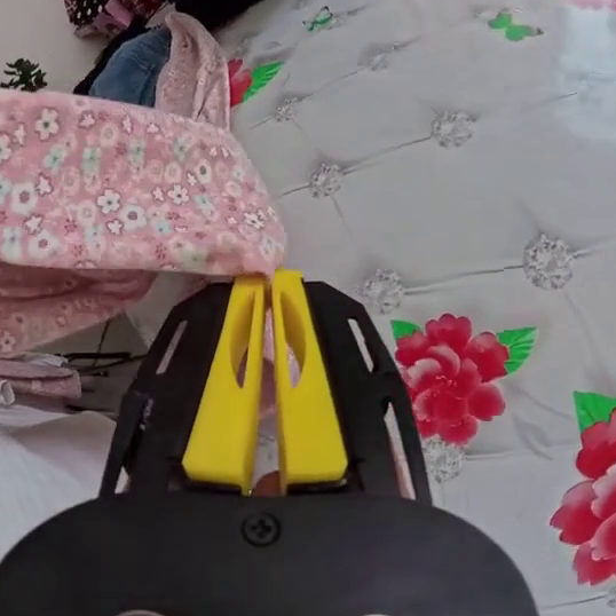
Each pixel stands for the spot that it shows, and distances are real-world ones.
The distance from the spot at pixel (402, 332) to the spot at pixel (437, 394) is 3.6 cm.
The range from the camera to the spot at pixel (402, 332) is 16.7 cm.
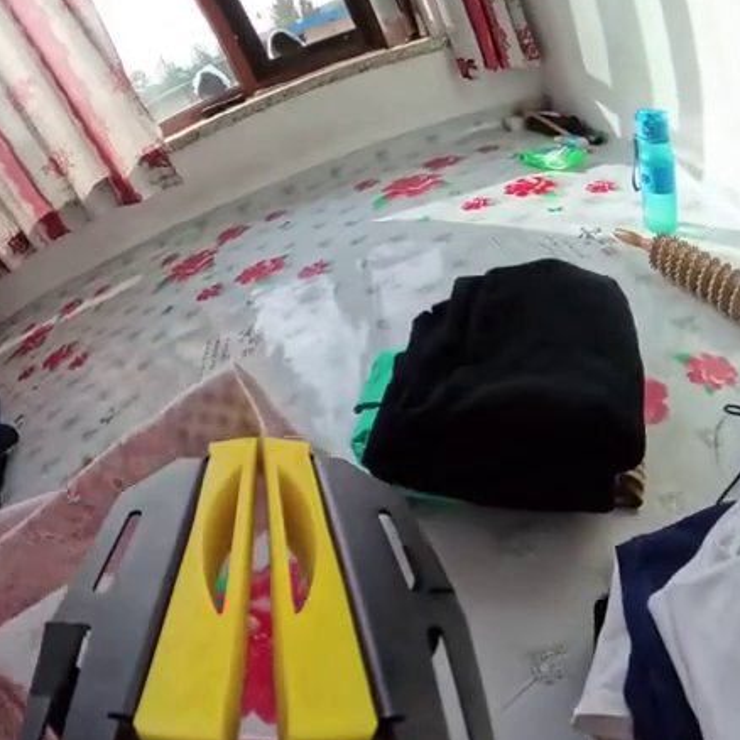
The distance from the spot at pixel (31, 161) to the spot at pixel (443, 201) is 148.3 cm.
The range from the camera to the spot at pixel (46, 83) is 127.9 cm.
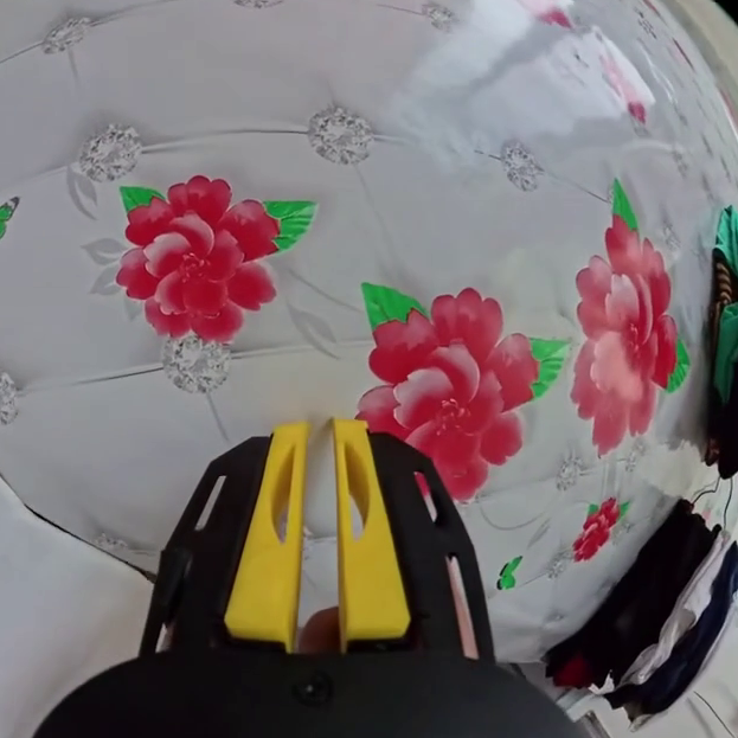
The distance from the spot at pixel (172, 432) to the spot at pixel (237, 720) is 14.8 cm.
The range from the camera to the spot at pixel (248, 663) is 3.7 cm.
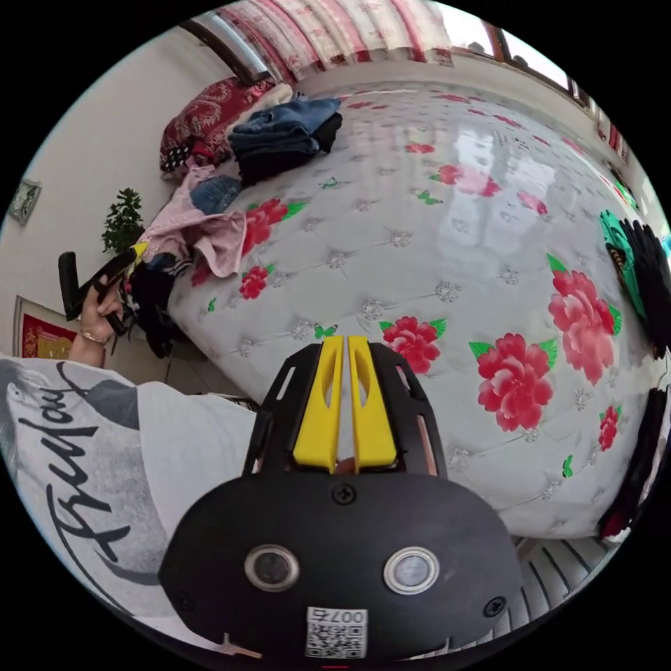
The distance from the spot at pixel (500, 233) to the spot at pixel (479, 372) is 27.6 cm.
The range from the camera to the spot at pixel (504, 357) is 21.3 cm.
